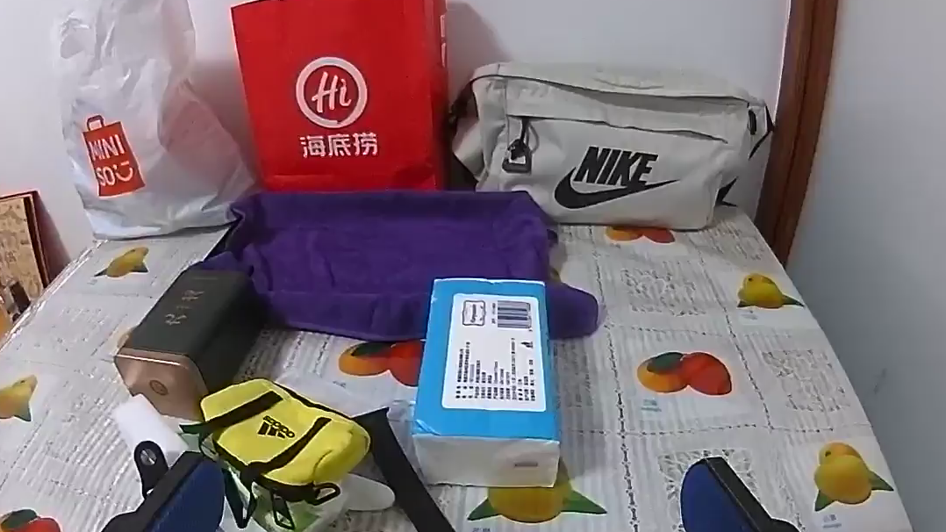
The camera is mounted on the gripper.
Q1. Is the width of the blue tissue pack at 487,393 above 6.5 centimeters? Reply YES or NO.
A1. YES

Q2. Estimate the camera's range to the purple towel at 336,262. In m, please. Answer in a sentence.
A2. Measured from the camera, the purple towel at 336,262 is 0.564 meters away.

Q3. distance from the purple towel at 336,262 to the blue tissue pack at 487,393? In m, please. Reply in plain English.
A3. Straight-line distance, the purple towel at 336,262 to the blue tissue pack at 487,393: 0.289 meters.

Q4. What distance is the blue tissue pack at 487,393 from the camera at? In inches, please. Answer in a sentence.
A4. From the viewpoint of this photo, the blue tissue pack at 487,393 is 13.2 inches away.

